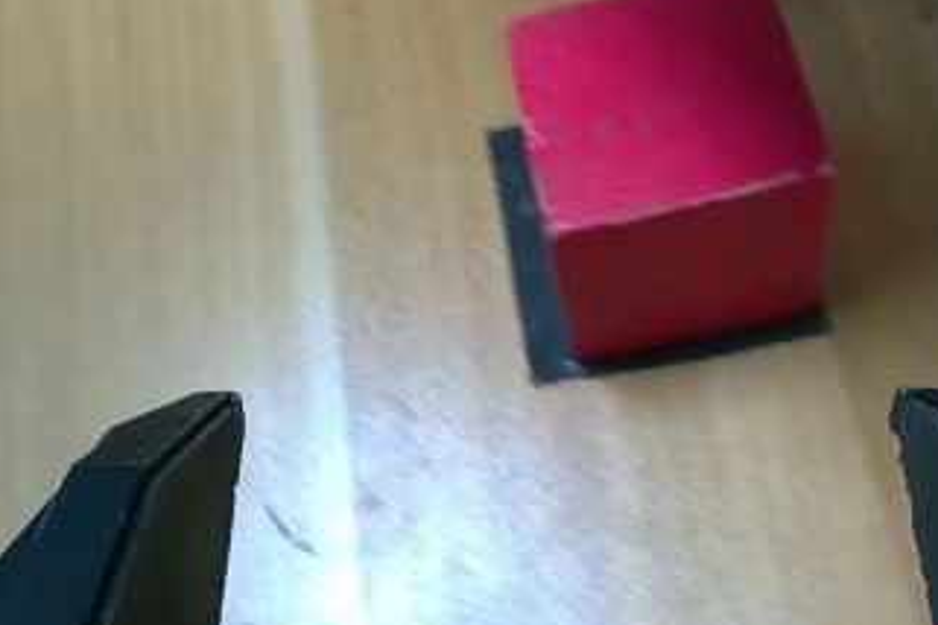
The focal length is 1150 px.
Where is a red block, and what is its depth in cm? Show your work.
Position in the image: (682, 162)
Opposite edges: (539, 197), (822, 126)
Apparent span = sqrt((822 - 539)^2 + (197 - 126)^2) = 292 px
True span ≈ 4.0 cm
Depth = focal length * true span / apparent span = 1150 * 4.0 / 292 = 15.8 cm
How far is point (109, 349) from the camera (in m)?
0.210
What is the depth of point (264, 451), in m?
0.195
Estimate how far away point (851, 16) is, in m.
0.212
